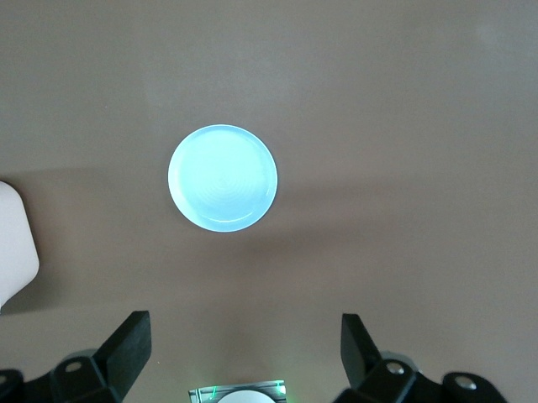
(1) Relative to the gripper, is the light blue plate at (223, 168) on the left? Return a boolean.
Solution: true
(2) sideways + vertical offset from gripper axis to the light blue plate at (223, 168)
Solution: 6.8cm left / 7.3cm up
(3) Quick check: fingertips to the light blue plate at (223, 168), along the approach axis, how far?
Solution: 41.4cm
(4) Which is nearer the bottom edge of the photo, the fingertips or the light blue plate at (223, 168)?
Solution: the fingertips
